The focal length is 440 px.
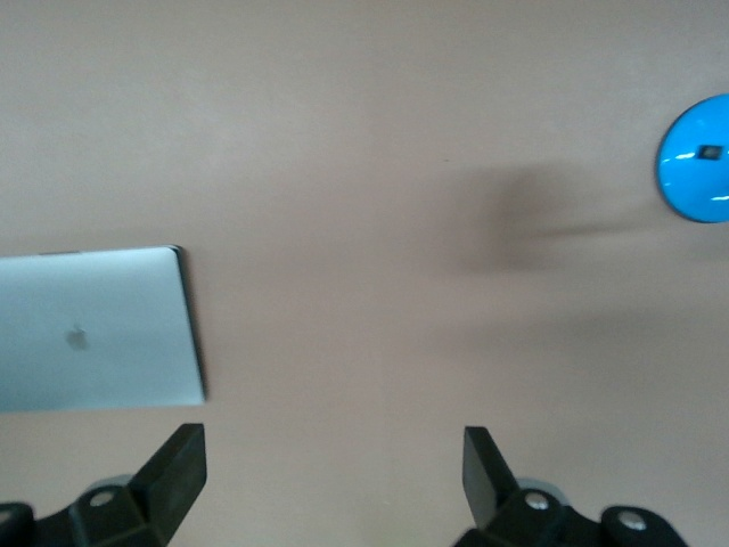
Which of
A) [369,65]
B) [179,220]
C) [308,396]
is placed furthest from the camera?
[308,396]

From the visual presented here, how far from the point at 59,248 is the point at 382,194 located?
0.411 meters

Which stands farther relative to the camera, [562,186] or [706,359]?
[706,359]

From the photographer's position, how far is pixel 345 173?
0.518 m

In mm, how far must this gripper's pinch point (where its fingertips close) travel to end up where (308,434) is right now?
462

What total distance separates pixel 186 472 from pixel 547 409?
0.538m

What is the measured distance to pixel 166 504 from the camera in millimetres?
121

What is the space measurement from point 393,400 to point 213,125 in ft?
1.331

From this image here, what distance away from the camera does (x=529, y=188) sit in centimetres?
51.4

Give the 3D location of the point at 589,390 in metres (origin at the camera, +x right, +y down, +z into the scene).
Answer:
(0.286, 0.148, 0.565)

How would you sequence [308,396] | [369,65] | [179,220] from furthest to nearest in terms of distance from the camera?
[308,396], [179,220], [369,65]

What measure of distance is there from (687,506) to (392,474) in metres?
0.403

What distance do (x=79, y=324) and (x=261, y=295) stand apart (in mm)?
240

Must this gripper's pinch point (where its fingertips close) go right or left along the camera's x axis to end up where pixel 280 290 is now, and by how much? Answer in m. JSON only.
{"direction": "left", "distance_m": 0.097}

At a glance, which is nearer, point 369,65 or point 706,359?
point 369,65

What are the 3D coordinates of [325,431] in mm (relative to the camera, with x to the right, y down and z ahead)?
(-57, 210, 591)

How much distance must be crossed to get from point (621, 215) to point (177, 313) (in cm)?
55.4

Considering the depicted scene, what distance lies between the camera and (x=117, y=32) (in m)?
0.495

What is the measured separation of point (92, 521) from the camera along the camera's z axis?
3.78 inches

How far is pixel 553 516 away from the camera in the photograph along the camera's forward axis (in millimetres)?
98

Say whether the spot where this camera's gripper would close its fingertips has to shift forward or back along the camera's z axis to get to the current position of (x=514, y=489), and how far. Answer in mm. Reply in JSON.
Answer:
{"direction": "back", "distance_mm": 52}

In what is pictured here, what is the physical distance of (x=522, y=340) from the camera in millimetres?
554

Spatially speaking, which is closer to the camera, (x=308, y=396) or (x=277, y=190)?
(x=277, y=190)

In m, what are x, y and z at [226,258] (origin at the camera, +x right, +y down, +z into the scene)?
(-0.175, -0.021, 0.545)

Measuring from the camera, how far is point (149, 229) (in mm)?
541

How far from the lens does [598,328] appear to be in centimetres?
54.7

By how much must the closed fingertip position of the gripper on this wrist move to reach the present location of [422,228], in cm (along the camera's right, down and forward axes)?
(7.6, -11.6, 36.5)
